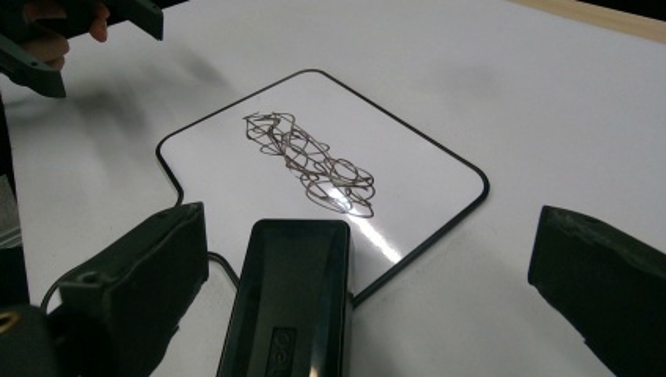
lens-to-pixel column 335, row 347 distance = 0.132 m
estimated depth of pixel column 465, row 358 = 0.153 m
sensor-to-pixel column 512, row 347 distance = 0.154 m
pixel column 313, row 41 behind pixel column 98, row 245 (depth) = 0.152 m
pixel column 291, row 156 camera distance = 0.248 m
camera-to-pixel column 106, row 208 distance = 0.240 m
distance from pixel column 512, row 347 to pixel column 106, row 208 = 0.263 m
